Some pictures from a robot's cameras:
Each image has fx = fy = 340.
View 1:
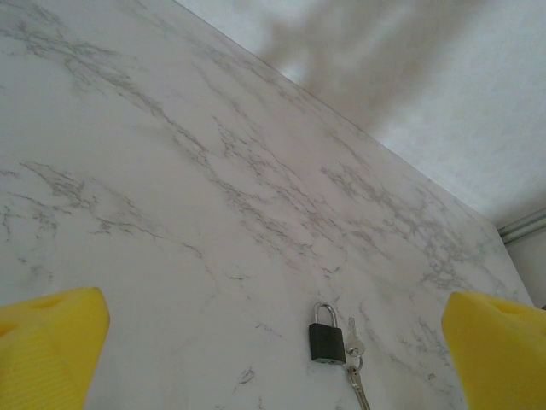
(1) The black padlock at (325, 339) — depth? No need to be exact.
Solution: 27 cm.
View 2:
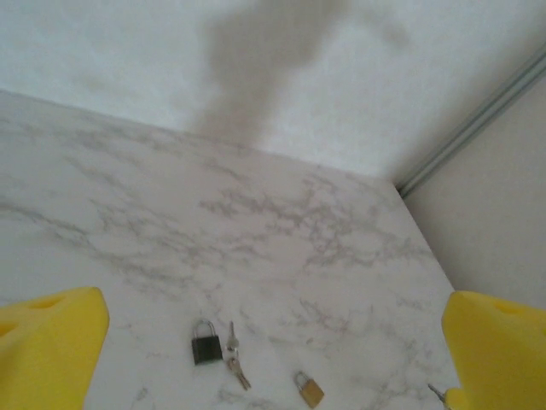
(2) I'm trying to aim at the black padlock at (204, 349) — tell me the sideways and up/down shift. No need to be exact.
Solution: 8 cm left / 26 cm down.
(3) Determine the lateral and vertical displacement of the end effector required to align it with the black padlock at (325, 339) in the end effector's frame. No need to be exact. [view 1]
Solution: 4 cm right / 16 cm down.
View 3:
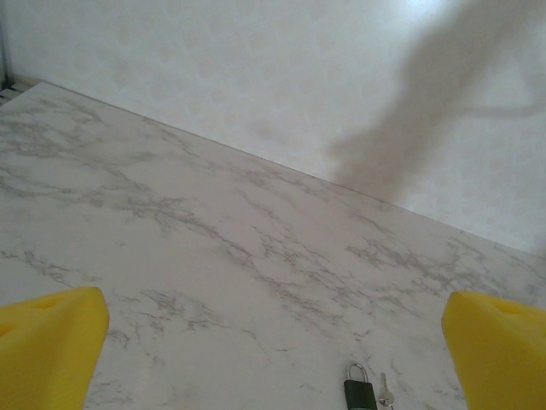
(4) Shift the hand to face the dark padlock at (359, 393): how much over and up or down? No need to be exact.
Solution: 9 cm right / 27 cm down.
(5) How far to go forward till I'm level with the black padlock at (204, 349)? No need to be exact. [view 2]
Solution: 18 cm.
